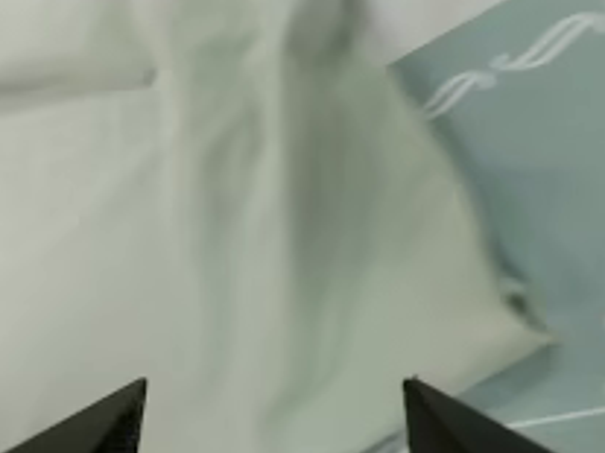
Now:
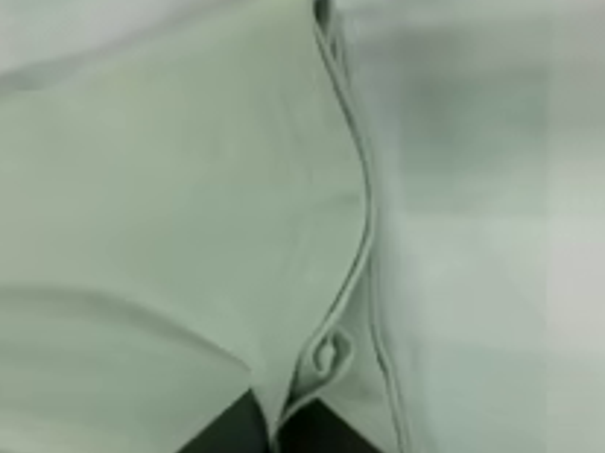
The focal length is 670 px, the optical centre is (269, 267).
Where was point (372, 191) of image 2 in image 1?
out of view
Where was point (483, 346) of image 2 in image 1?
out of view
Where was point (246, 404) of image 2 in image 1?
on the gripper
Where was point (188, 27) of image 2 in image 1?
out of view
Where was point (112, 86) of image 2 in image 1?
out of view
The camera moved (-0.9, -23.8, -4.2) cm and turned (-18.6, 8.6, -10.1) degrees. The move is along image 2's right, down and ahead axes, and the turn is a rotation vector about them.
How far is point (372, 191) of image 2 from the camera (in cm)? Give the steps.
In image 1: out of view, so can't triangulate
Depth ≈ 20.3 cm
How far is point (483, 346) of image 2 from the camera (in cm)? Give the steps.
In image 1: out of view, so can't triangulate
Depth ≈ 20.2 cm
